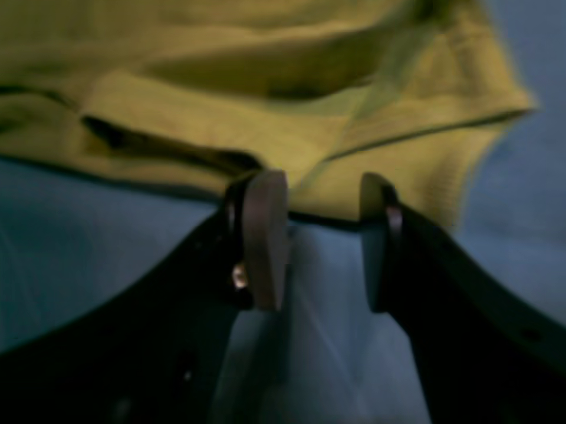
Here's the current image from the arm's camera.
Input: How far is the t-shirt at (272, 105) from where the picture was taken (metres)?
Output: about 0.157 m
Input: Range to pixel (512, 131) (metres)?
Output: about 0.134 m
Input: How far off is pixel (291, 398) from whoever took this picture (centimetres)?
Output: about 15.3 cm
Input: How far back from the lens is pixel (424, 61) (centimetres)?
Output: about 13.7 cm
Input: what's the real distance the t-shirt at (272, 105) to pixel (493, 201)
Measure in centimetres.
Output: about 11.1 cm
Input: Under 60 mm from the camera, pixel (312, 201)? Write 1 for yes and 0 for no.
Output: 0
